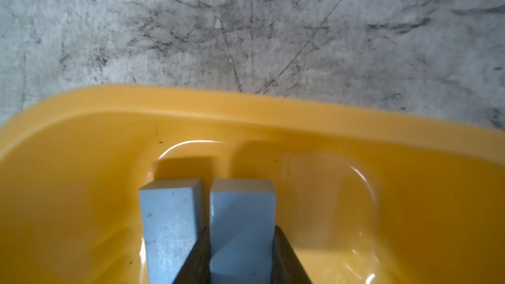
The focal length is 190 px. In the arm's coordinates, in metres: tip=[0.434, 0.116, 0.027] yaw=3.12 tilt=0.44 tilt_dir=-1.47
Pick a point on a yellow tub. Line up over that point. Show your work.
Yellow tub: at (397, 189)
Where the gripper would land: (243, 239)
Gap right in the picture ≈ 0.075 m
Gap up in the picture ≈ 0.026 m
Picture right, in the arm's axes = (cos(yaw), sin(yaw)) = (cos(3.12), sin(3.12)) = (-1.000, 0.022)
Picture up, in the arm's axes = (-sin(yaw), cos(yaw)) = (-0.022, -1.000)
Move = gap right × picture right + gap up × picture up = 0.075 × (-1.000, 0.022) + 0.026 × (-0.022, -1.000) = (-0.076, -0.024) m
Target = tip + move = (0.434, 0.116) + (-0.076, -0.024) = (0.358, 0.092) m
Length of the move = √((-0.076)² + (-0.024)²) = 0.080 m
Lined up already (within 0.02 m)? 0.080 ≥ 0.02, so no
